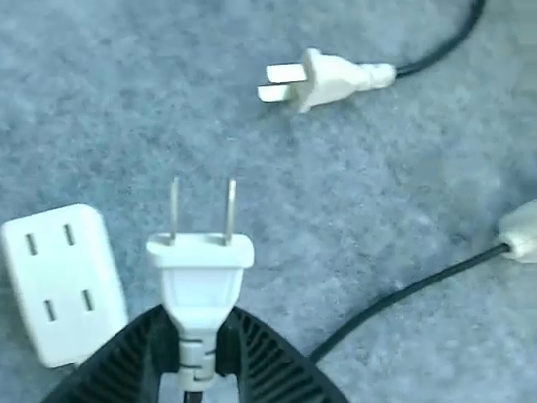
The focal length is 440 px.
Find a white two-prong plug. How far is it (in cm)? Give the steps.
Position in the image: (202, 265)
Edge pixels: (161, 292), (243, 272)
Size in pixels = √((243 - 161)² + (292 - 272)²) = 84 px
Physical size ≈ 2.1 cm
Depth = focal length × physical size / size in pixels = 440 × 2.1 / 84 = 11.0 cm
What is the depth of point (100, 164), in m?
0.163
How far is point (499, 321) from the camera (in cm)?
17.4
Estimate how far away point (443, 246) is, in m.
0.175
